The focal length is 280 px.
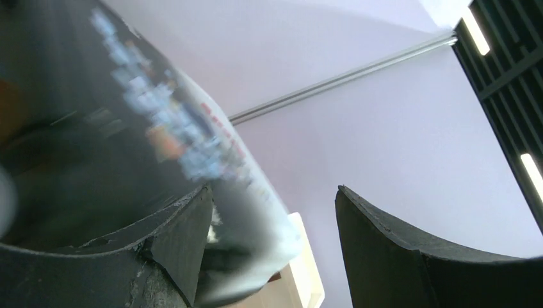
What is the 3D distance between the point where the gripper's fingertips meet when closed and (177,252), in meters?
0.067

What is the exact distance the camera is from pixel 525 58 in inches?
72.52

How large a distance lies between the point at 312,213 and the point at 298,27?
573mm

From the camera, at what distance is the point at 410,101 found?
891 mm

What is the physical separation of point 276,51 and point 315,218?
54.0 centimetres

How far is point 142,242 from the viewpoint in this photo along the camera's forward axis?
72 mm

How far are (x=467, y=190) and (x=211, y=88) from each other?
0.818 meters

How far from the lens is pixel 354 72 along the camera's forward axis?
934 mm

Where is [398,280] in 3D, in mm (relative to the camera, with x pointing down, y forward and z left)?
(33, 74, -33)

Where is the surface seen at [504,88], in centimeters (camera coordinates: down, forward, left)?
(-52.0, 209.9, -174.8)

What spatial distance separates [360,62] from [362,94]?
10.3cm

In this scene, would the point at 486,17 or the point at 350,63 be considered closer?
the point at 350,63

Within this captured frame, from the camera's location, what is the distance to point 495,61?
2077mm

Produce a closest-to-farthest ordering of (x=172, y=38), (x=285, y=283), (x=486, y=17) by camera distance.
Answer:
1. (x=172, y=38)
2. (x=285, y=283)
3. (x=486, y=17)

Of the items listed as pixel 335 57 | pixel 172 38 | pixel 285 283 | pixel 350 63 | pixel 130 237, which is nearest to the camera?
pixel 130 237

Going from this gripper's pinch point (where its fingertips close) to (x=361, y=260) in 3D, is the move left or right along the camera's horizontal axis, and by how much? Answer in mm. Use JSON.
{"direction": "right", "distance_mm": 33}

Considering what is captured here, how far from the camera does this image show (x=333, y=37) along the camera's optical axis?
73.1 cm

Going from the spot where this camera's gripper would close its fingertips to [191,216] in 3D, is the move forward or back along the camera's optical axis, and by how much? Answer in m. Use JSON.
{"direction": "back", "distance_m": 0.041}

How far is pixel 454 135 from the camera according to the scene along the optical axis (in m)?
0.850

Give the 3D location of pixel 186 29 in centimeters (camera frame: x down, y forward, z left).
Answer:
(-24.9, 54.0, 17.6)

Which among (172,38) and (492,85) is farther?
(492,85)

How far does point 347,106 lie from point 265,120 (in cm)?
29.0

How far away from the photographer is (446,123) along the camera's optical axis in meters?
0.858

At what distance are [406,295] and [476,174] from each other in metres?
0.944

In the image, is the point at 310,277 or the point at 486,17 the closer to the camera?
the point at 310,277

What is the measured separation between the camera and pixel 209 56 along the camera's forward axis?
2.114 feet

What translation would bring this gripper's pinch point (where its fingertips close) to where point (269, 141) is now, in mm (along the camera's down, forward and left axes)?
(-72, 841, 25)
